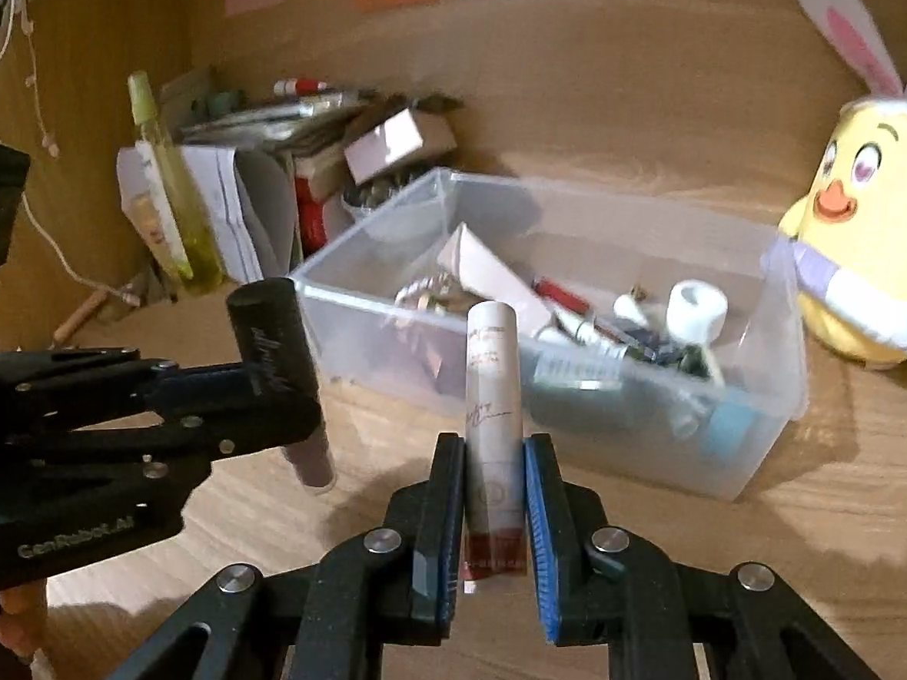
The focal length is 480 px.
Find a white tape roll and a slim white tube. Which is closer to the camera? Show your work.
White tape roll: at (695, 303), depth ≈ 28.8 cm
Slim white tube: at (494, 389), depth ≈ 12.6 cm
Depths: 12.6 < 28.8
Answer: slim white tube
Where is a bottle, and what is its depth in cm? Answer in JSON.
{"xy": [174, 191], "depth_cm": 33.5}
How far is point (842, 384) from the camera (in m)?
0.247
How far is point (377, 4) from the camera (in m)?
0.350
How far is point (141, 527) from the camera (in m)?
0.083
